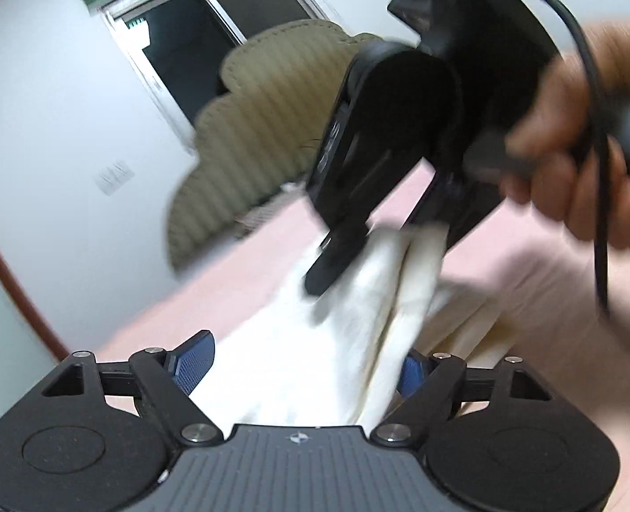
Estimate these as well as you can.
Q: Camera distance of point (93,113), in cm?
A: 127 centimetres
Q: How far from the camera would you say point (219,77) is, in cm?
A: 151 centimetres
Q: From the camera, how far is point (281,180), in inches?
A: 63 inches
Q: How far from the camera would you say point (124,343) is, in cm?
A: 59 centimetres
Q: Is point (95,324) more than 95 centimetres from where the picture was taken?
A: yes
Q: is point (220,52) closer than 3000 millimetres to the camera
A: yes
